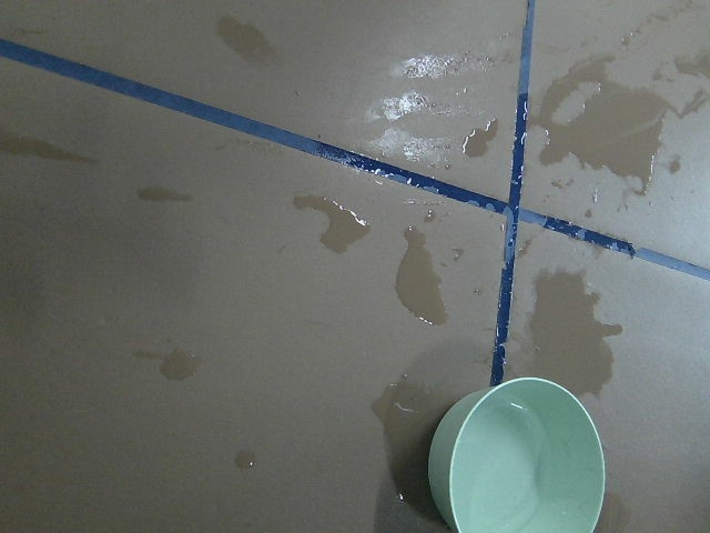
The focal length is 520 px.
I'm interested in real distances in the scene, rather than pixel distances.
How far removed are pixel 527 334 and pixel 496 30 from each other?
0.24 metres

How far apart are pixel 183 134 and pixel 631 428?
394 mm

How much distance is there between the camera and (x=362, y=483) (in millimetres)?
320

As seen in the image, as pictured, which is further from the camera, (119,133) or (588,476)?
(588,476)

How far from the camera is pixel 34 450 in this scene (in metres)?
0.26

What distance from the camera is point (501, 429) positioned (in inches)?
14.01

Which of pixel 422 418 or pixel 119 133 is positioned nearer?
pixel 119 133

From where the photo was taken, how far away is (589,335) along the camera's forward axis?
404 mm

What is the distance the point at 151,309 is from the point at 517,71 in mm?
328

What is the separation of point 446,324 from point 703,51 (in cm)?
41.3

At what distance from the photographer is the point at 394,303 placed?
344 millimetres

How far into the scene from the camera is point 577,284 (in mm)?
407

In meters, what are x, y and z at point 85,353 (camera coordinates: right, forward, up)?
(-0.142, 0.272, -0.044)

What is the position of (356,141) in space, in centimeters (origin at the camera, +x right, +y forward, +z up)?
(0.1, 34.9, 8.7)

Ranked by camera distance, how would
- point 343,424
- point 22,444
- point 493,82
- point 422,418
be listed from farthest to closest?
point 493,82 > point 422,418 > point 343,424 > point 22,444

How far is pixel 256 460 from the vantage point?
0.977ft

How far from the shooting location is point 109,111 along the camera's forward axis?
0.957ft

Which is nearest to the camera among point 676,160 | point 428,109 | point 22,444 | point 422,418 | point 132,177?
point 22,444

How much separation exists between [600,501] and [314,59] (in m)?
0.35

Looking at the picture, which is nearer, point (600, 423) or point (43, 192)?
point (43, 192)

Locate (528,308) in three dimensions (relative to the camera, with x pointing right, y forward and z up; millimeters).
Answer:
(129, 386, -29)

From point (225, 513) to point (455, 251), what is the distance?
22.2cm

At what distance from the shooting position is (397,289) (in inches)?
13.65
